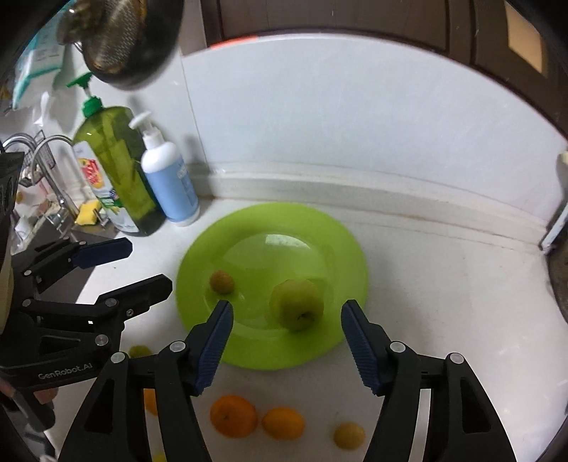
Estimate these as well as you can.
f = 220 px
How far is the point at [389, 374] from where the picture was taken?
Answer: That's 6.2 cm.
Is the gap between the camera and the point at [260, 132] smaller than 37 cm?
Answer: Yep.
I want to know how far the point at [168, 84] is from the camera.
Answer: That's 22.2 cm.
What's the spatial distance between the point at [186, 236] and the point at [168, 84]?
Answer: ~24.2 cm
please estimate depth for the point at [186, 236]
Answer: Roughly 31.1 cm.
